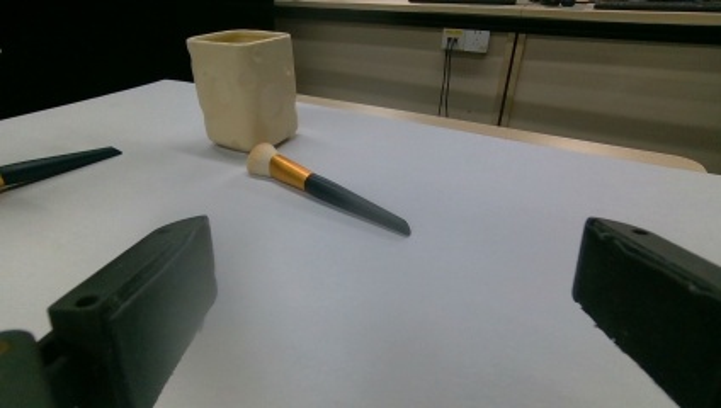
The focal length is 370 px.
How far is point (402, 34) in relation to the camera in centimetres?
146.6

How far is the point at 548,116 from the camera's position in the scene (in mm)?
1384

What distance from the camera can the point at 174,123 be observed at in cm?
46.8

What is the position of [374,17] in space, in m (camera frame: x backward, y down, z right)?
(-1.419, -0.715, 0.058)

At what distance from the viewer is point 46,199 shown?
30.6 centimetres

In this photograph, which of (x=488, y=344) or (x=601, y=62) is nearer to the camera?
(x=488, y=344)

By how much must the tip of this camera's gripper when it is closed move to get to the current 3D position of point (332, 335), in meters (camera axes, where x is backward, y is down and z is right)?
(-0.078, 0.062, -0.023)

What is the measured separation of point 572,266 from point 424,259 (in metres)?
0.095

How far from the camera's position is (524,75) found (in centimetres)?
135.0

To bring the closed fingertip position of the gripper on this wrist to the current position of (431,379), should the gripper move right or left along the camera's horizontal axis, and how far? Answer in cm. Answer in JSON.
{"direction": "right", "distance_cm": 2.4}

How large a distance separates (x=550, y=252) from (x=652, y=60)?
1.293 metres

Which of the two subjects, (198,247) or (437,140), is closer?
(198,247)

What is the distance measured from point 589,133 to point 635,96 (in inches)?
7.02

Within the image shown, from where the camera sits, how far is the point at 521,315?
20.1cm

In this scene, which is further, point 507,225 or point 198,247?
point 507,225

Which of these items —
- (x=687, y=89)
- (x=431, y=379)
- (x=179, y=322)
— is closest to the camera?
(x=179, y=322)

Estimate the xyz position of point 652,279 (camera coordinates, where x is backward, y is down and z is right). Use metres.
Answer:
(-0.070, 0.015, 0.056)

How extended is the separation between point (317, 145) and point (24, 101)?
699 millimetres

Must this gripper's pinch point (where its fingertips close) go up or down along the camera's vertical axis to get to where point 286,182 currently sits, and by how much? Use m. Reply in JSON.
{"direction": "up", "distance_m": 0.024}

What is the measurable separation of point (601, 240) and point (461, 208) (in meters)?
0.215

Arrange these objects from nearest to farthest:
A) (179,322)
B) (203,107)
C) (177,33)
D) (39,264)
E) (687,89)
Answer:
1. (179,322)
2. (39,264)
3. (203,107)
4. (177,33)
5. (687,89)

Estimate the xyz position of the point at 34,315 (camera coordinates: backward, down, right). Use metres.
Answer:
(-0.201, 0.062, -0.178)

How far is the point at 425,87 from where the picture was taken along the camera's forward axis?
1526 mm

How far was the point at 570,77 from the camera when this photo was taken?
1282 mm

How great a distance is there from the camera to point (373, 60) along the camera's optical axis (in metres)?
1.571

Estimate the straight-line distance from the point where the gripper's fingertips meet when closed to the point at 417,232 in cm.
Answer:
15.9

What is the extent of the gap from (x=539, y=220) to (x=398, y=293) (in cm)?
13.6
